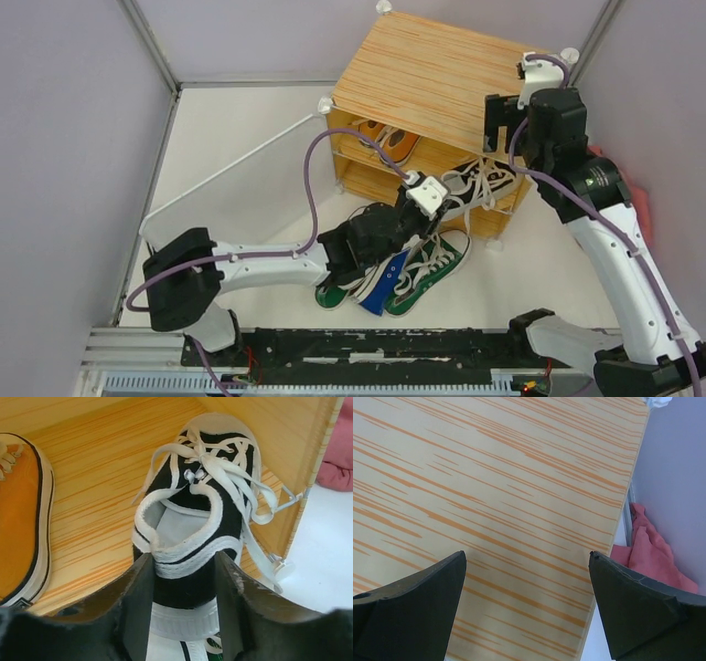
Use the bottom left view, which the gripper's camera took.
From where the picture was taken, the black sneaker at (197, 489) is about 7.5 inches away.
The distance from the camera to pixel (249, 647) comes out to 2.6 inches.
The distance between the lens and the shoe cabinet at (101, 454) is 13.2 inches.
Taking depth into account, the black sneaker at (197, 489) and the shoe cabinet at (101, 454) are 7.6 inches apart.
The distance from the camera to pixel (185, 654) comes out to 7.7 inches.
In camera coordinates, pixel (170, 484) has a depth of 7.8 inches.
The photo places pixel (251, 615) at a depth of 2.7 inches.
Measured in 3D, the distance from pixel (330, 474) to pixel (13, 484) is 18.4 inches.
